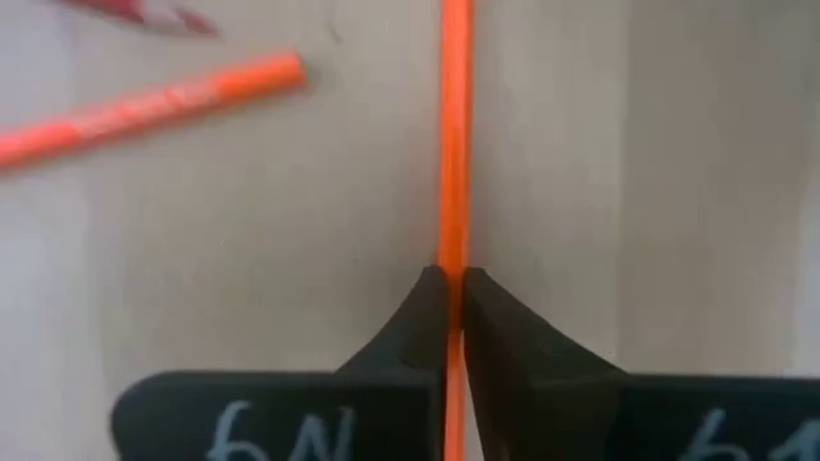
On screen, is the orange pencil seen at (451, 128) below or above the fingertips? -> above
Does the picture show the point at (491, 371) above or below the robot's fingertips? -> below
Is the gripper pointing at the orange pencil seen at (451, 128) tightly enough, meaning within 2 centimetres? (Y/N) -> N
